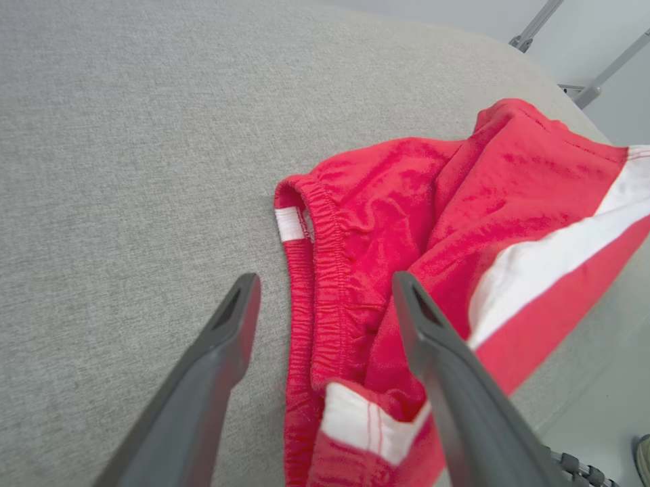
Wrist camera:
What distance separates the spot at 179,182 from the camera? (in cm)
19.0 cm.
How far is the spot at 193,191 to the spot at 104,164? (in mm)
47 mm.
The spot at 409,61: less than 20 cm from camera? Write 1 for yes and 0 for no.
0
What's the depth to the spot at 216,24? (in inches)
11.2 in.
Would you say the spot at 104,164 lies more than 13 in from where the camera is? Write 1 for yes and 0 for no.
0
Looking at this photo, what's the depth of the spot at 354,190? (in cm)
20.9 cm.
